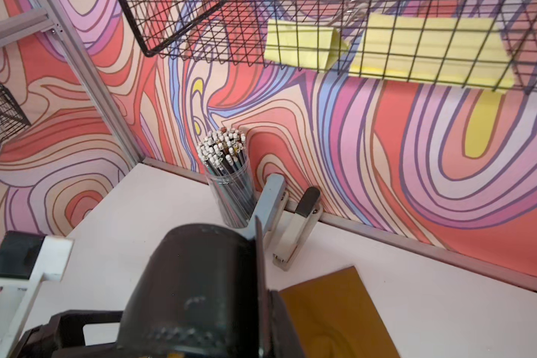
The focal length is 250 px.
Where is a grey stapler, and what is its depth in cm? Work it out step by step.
Pixel: (309, 210)
Edges: (278, 266), (319, 191)
Size in the image = sqrt((319 - 278)^2 + (266 - 191)^2) = 85 px
True size: about 15.1 cm
Distance = focal length * true size / size in the image = 250 * 15.1 / 85 = 44.4 cm
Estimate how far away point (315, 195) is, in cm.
48.8
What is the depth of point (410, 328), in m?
0.37
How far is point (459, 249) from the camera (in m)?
0.44
